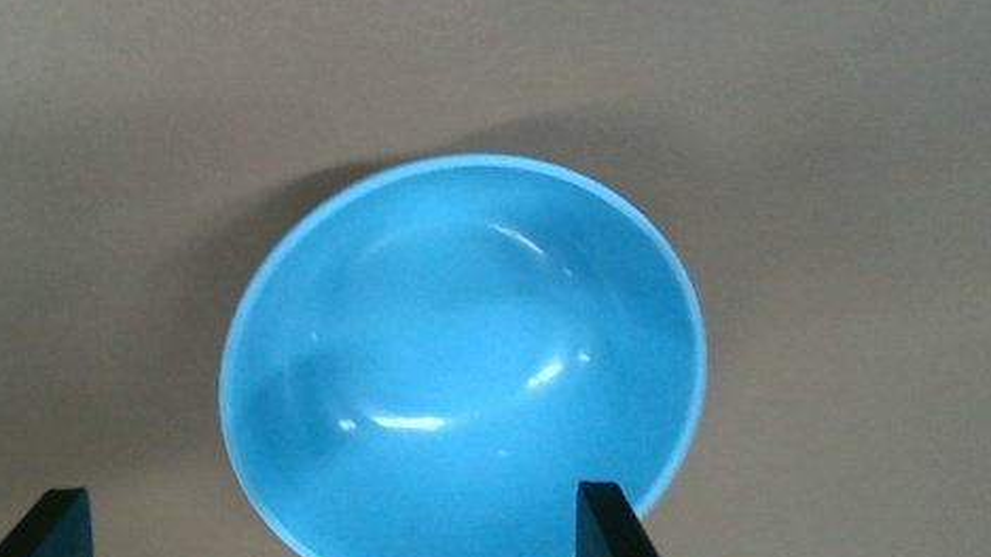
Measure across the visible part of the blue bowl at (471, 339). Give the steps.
Physical size ≈ 13.3 cm
Opposite edges: (269, 525), (651, 226)
Size in the image = sqrt((651 - 269)^2 + (525 - 226)^2) = 485 px
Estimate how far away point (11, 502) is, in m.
0.278
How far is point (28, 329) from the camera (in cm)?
26.4
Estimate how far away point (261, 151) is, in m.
0.257
